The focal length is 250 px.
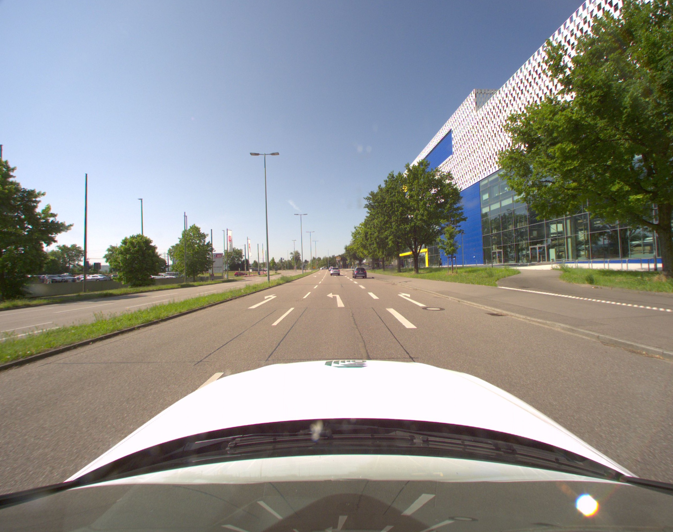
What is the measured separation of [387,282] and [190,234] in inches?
1519

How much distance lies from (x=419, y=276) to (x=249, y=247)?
58.9 m

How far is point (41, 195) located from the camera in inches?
816

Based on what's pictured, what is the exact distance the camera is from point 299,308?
9257mm

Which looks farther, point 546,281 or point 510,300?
point 546,281

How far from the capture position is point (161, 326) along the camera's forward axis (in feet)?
22.7

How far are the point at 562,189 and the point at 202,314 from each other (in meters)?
21.7

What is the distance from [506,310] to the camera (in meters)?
7.96

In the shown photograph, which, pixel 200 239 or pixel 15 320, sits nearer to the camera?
pixel 15 320

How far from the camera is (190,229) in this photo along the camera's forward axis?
45.9m

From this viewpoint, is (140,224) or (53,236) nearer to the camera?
(53,236)

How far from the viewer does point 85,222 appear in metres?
24.9

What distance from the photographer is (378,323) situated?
264 inches

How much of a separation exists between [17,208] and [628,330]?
3433cm

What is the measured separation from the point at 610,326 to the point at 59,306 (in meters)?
24.8

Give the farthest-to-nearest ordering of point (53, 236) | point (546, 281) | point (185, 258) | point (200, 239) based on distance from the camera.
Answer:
point (200, 239) > point (185, 258) > point (53, 236) > point (546, 281)

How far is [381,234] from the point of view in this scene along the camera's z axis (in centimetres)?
4330

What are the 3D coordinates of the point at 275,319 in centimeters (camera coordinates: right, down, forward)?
(-178, 154, 744)

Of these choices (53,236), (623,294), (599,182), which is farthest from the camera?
(53,236)

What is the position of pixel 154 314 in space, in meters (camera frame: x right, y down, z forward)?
(-5.42, 1.44, 7.72)

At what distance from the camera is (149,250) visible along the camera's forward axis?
3211cm

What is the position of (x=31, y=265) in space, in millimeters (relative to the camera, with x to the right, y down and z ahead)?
(-22295, -49, 19112)

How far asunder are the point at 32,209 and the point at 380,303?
26.9 metres
